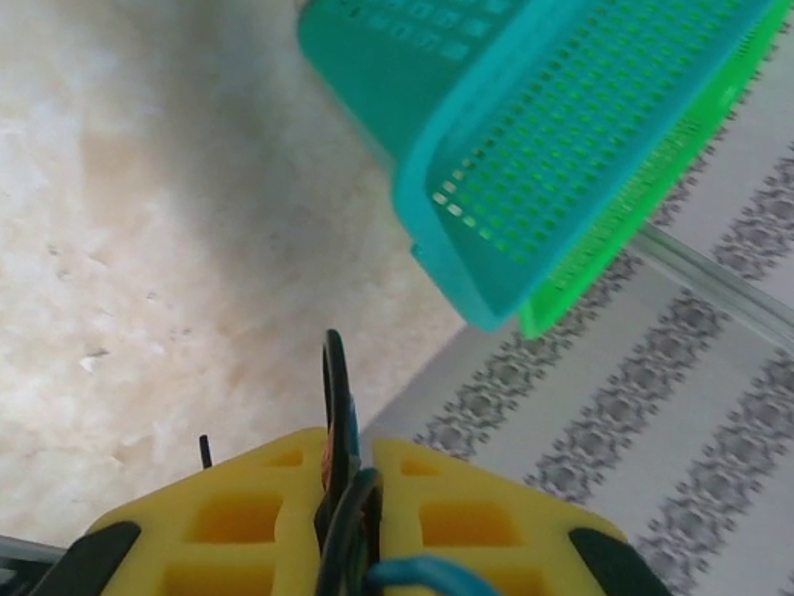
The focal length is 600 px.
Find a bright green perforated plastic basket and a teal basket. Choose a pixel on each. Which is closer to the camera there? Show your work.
Bright green perforated plastic basket: at (666, 165), depth ≈ 64.7 cm
Teal basket: at (528, 25), depth ≈ 18.3 cm
Depths: 18.3 < 64.7
Answer: teal basket
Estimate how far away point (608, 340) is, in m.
0.827
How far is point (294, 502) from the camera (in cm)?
7.1
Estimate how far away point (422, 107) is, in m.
0.197
